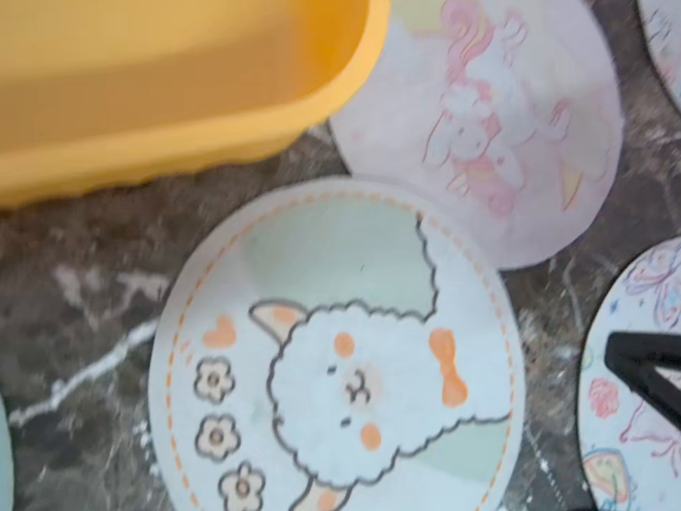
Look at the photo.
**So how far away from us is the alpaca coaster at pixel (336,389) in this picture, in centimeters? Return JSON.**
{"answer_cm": 21.5}

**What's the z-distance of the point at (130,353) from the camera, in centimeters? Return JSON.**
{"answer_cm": 19.5}

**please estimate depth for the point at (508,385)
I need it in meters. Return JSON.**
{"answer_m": 0.237}

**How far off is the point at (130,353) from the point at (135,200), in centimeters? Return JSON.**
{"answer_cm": 6.1}

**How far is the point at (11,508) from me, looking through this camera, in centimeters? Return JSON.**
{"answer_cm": 17.5}

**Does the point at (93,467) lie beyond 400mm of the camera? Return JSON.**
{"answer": false}

